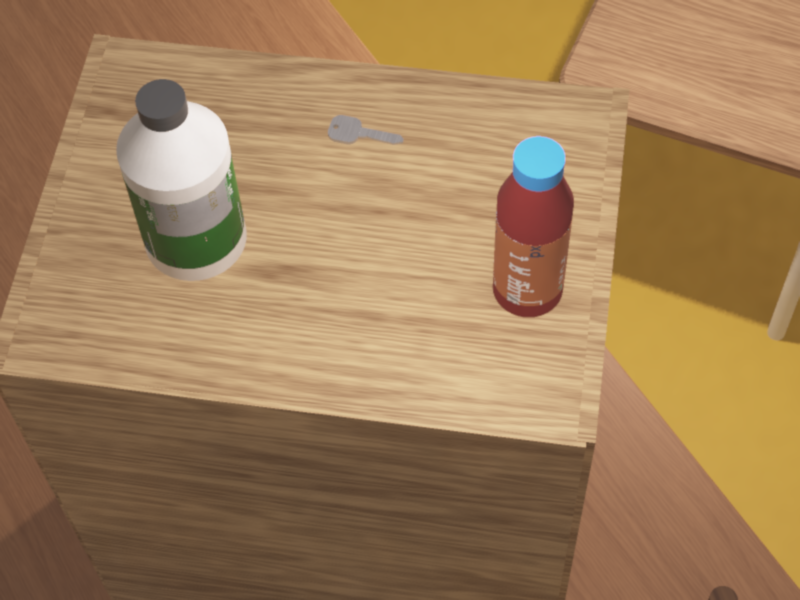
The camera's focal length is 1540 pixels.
the key seen at (356, 131) depth estimate ... 1.082 meters
the bottle seen at (532, 230) depth estimate ... 0.917 meters
the surface at (791, 564) depth estimate ... 2.301 meters
the surface at (722, 598) depth estimate ... 1.436 meters
the surface at (500, 423) depth estimate ... 0.966 meters
the surface at (422, 411) depth estimate ... 0.972 meters
further back: the surface at (785, 559) or the surface at (446, 164) ... The surface at (785, 559)
depth reading for the surface at (642, 231) ... 2.612 meters
